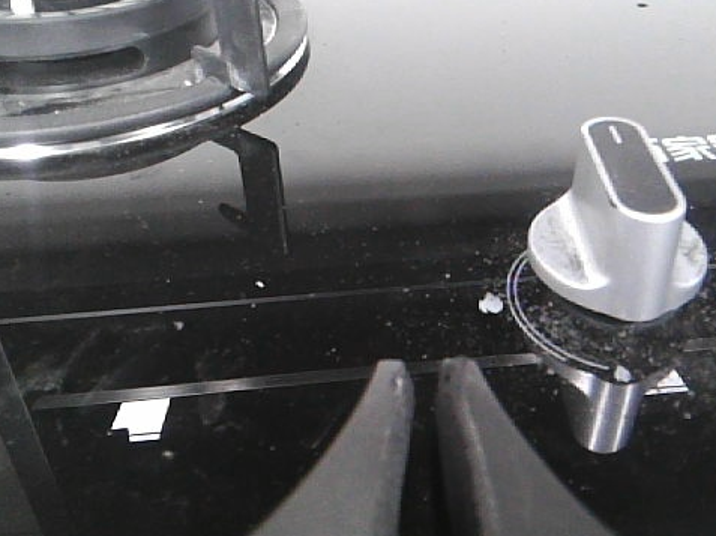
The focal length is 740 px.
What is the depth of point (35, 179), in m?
0.234
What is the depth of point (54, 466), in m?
0.148
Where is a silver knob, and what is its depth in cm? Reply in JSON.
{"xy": [614, 245], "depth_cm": 16.0}
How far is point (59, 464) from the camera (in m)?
0.149
